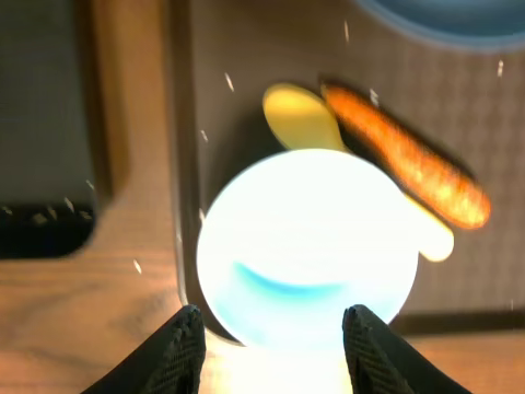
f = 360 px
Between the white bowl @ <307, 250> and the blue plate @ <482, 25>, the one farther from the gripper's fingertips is the blue plate.
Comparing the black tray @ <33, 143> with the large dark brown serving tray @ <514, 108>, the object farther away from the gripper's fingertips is the large dark brown serving tray.
